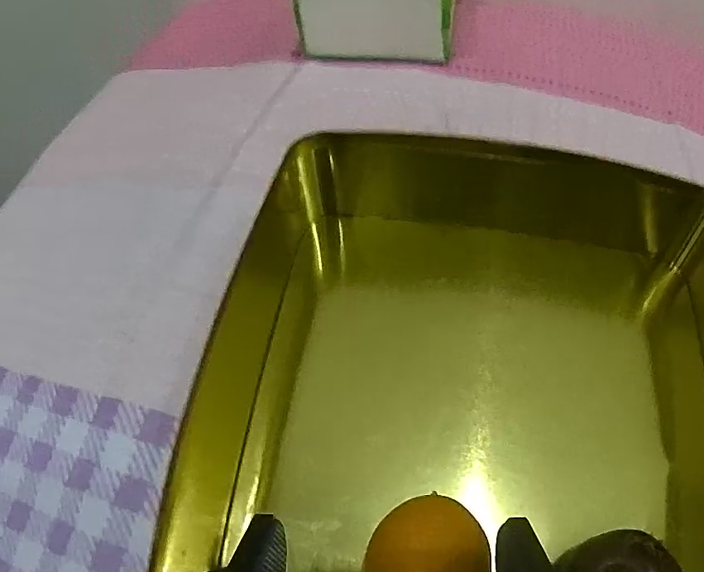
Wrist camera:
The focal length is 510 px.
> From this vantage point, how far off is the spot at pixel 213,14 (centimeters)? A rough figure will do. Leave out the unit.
40
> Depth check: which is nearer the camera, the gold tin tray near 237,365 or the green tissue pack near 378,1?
gold tin tray
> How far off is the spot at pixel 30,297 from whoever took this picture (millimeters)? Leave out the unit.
222
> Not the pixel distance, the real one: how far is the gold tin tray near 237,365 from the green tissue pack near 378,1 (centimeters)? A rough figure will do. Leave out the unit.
24
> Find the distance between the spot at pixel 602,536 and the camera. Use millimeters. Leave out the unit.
120
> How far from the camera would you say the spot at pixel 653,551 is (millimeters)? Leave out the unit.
110
